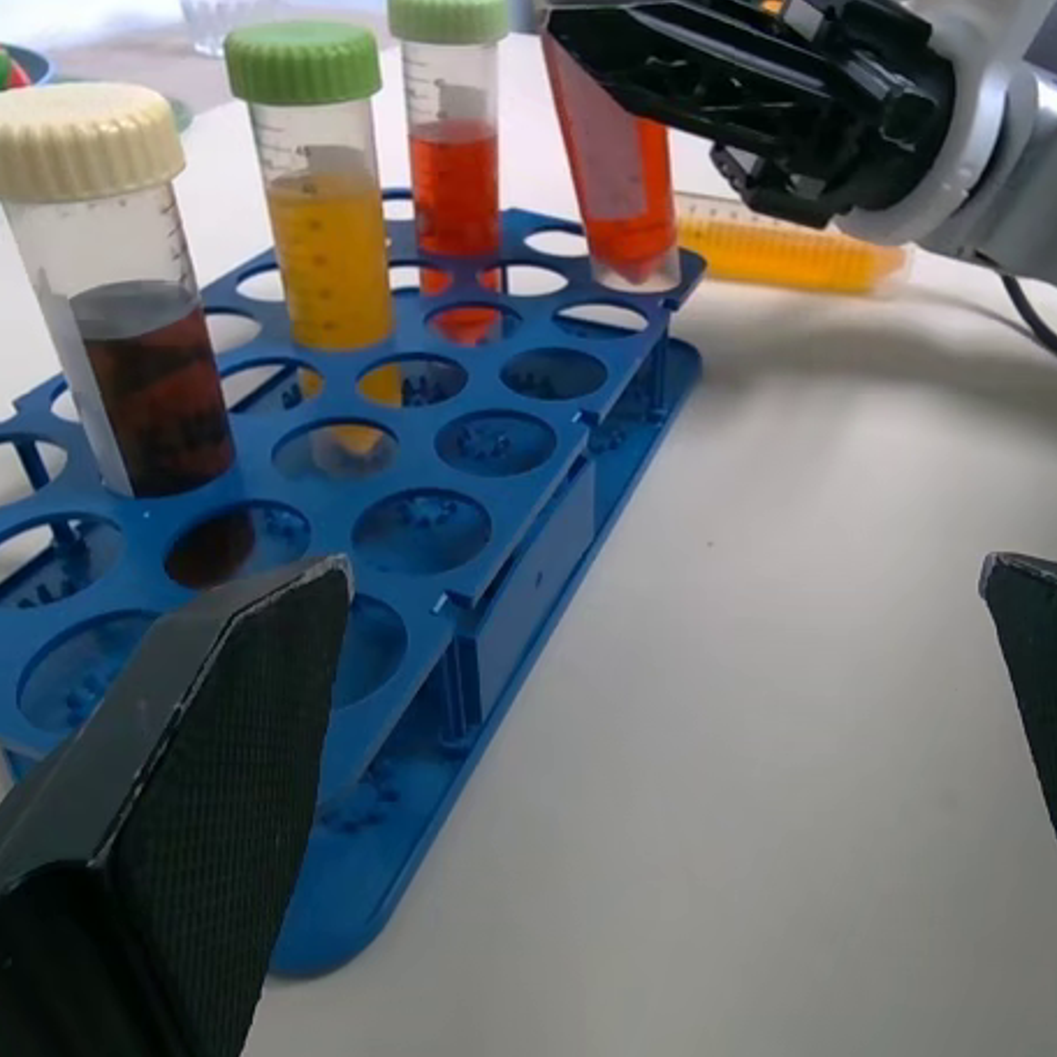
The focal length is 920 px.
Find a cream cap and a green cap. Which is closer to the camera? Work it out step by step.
Cream cap: at (54, 144), depth ≈ 15.1 cm
Green cap: at (279, 63), depth ≈ 20.4 cm
Comparison: 15.1 < 20.4
Closer to the camera: cream cap
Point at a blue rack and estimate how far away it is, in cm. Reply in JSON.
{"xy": [476, 511], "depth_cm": 19.8}
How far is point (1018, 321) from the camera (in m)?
0.366
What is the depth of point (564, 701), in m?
0.209
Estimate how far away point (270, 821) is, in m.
0.078
